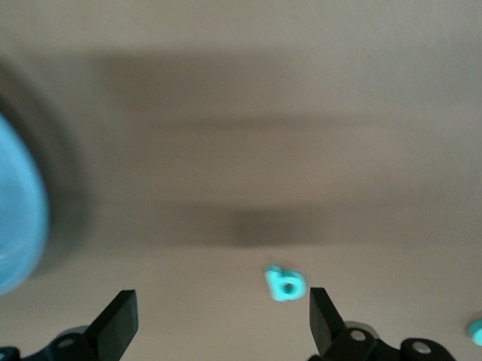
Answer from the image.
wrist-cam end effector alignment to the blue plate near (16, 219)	Left 15.4 cm and up 3.2 cm
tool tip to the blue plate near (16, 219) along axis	4.8 cm
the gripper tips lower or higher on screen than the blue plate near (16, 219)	Lower
